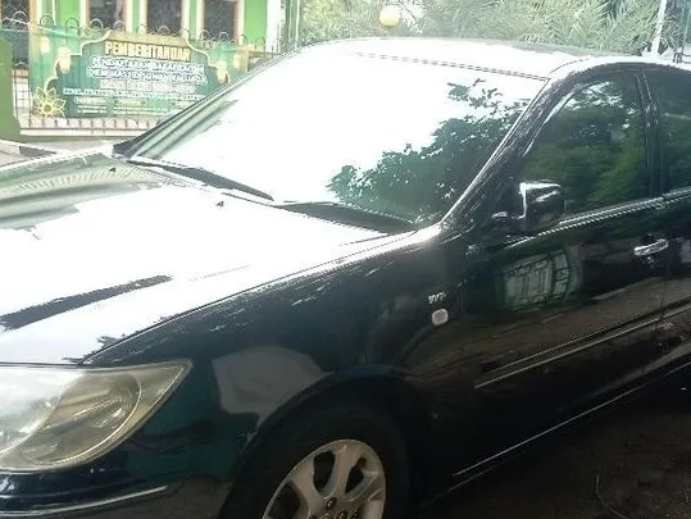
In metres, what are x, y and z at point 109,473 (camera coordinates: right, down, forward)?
(-0.52, 0.47, 2.03)

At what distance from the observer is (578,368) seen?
3.35 m

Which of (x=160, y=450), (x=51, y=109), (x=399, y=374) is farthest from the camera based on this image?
(x=51, y=109)

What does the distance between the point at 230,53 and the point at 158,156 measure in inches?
409

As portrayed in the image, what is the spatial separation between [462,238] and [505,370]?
1.60ft

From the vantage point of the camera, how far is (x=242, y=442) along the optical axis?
2.20m

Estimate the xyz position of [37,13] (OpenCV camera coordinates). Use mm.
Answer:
(-6190, -4937, 18946)

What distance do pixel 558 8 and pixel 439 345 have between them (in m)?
10.1

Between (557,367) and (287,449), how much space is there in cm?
127

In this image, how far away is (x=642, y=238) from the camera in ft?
11.5

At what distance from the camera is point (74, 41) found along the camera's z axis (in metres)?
12.4

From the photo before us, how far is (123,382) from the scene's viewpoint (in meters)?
2.08

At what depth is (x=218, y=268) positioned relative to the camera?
2.48 meters

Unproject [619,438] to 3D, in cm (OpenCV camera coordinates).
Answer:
(128, 84, 430)

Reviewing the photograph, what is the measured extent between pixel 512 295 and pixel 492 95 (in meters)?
0.77

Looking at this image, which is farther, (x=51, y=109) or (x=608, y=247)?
(x=51, y=109)

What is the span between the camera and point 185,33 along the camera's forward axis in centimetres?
1370

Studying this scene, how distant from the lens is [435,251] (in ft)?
9.01

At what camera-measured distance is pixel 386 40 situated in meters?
3.88

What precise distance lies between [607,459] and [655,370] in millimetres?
469

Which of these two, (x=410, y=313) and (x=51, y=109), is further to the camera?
(x=51, y=109)

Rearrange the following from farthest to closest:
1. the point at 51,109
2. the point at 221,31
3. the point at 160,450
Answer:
the point at 221,31, the point at 51,109, the point at 160,450
